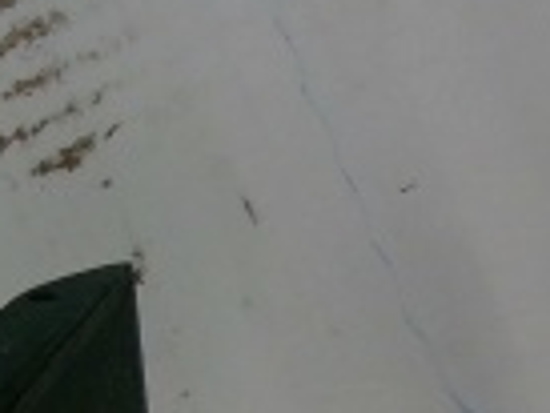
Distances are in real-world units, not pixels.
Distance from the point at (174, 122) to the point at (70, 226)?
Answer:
3.6 centimetres
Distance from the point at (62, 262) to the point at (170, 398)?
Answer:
4.3 centimetres
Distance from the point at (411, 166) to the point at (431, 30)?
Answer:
3.6 centimetres
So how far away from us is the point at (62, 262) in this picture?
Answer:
22.5 centimetres
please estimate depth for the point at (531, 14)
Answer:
22.0 centimetres
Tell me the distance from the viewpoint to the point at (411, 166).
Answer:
21.7 centimetres
